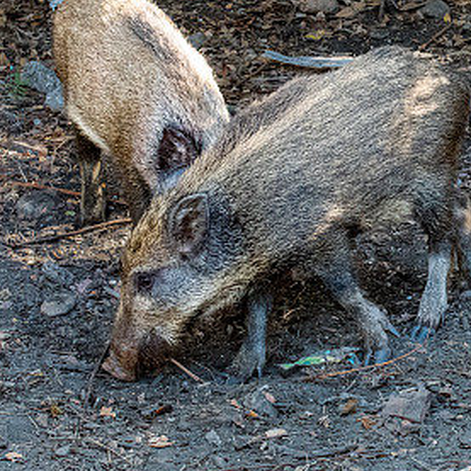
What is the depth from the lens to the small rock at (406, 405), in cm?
500.4
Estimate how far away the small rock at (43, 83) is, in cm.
790.6
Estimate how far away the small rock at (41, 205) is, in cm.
681.2
